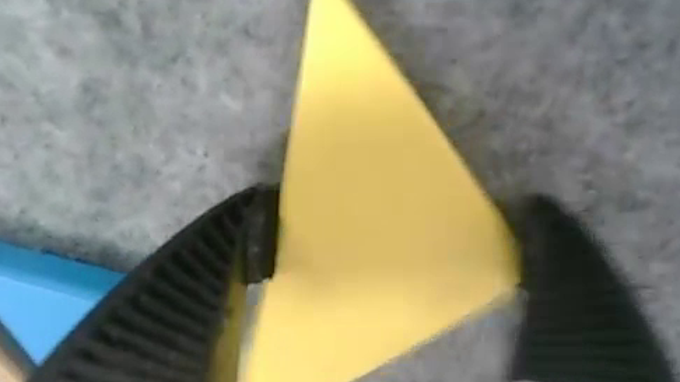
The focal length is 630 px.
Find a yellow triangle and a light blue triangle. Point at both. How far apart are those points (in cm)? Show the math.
Yellow triangle: at (396, 246), depth ≈ 10.9 cm
Light blue triangle: at (38, 293), depth ≈ 11.0 cm
Offset in the image plane ≈ 6.3 cm
Depth offset = 11.0 − 10.9 = 0.1 cm
Straight-line distance = √(offset in the image plane² + depth offset²) = √(6.3² + 0.1²) = 6.3 cm
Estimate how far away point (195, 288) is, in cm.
9.4
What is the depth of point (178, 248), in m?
0.10
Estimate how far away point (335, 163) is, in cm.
10.6
